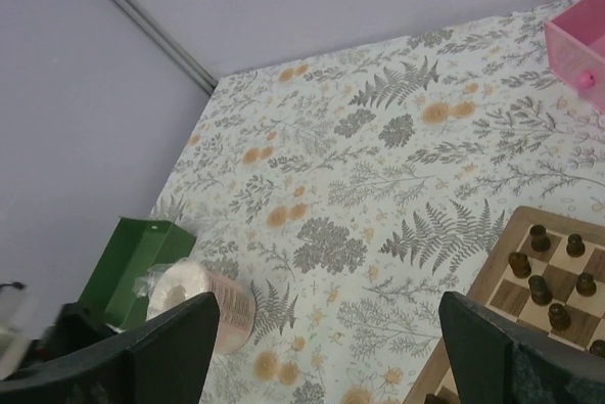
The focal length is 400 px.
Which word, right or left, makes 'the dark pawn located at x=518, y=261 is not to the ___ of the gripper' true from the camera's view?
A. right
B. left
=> B
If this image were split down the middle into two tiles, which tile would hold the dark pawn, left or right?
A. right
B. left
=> A
